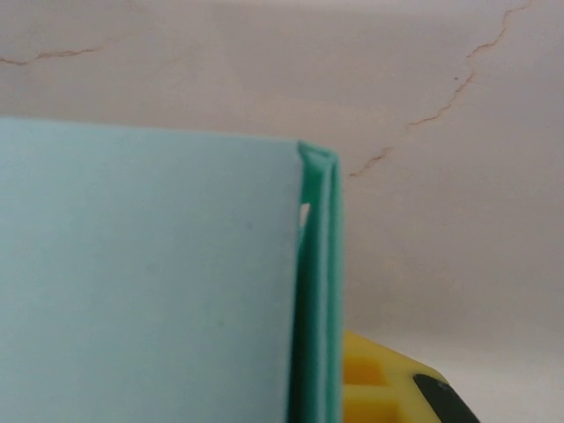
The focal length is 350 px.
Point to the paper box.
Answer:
(142, 282)

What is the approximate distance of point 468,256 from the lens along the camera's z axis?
0.123 meters

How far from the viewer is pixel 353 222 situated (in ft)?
0.417

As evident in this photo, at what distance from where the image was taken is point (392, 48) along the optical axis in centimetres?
13.2

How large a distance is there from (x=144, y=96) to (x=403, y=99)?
10.1 centimetres

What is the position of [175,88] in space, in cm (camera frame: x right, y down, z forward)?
(-4.2, -4.9, 13.7)

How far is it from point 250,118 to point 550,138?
110 millimetres

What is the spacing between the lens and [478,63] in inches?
5.07

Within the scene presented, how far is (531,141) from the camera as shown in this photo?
124mm

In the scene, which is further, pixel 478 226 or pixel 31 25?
pixel 31 25

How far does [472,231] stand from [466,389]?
2.16 inches

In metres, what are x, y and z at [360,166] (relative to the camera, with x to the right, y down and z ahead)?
(0.030, -0.017, 0.129)

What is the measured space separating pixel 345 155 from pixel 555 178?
7.5cm

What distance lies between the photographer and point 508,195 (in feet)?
0.405

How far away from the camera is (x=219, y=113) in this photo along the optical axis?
13.5cm

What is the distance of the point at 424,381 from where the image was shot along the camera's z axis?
0.061 m
